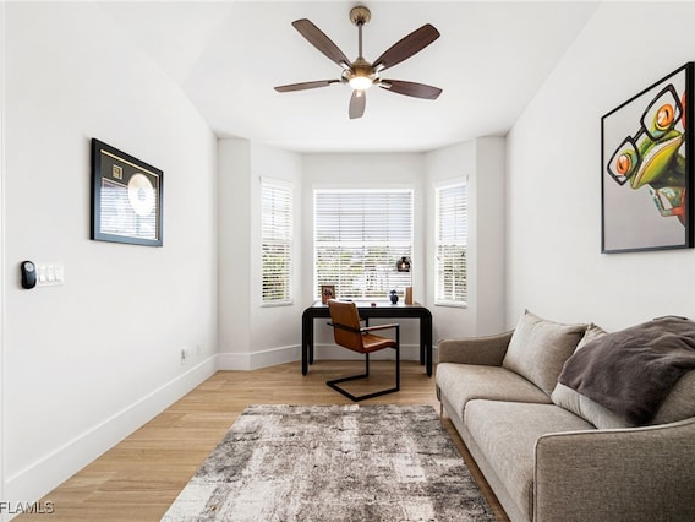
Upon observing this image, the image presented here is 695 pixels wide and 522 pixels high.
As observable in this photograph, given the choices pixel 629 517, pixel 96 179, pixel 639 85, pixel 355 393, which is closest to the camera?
pixel 629 517

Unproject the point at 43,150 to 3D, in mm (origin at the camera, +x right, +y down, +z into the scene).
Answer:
(-1578, -577, 1986)

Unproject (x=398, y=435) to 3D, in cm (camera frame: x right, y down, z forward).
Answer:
(36, 122, 258)

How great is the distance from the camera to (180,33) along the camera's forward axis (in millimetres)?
2664

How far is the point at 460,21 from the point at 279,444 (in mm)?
3122

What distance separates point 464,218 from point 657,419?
328cm

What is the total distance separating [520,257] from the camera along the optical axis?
145 inches

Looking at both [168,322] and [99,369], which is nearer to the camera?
[99,369]

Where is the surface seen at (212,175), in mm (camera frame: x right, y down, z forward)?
(-1509, -956, 4209)

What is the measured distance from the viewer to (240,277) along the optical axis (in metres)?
4.35

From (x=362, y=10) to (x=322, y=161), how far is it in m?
2.54

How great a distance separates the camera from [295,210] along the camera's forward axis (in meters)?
4.80

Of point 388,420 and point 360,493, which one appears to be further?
point 388,420

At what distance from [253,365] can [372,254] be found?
201cm

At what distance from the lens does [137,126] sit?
9.13 ft

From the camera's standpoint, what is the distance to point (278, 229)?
4.66 meters

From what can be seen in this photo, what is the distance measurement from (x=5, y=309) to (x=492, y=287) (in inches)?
160

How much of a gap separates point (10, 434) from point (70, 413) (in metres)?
0.37

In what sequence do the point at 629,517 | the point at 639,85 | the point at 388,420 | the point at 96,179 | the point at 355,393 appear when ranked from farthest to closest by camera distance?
1. the point at 355,393
2. the point at 388,420
3. the point at 96,179
4. the point at 639,85
5. the point at 629,517

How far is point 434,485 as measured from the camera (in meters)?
1.99

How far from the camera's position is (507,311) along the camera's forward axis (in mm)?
4121

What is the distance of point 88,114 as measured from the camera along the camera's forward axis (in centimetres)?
231

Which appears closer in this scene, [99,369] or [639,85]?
[639,85]
